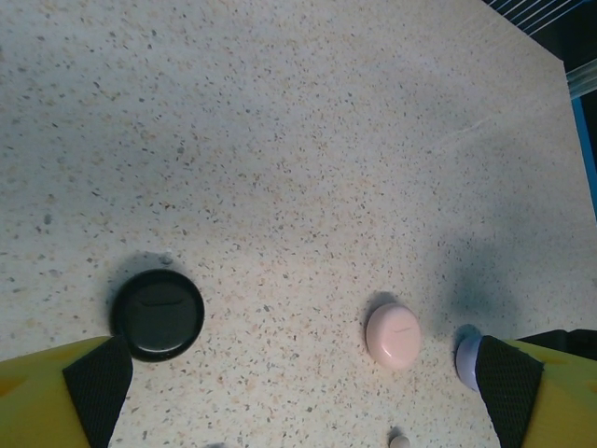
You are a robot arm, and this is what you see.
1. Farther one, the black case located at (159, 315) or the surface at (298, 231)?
surface at (298, 231)
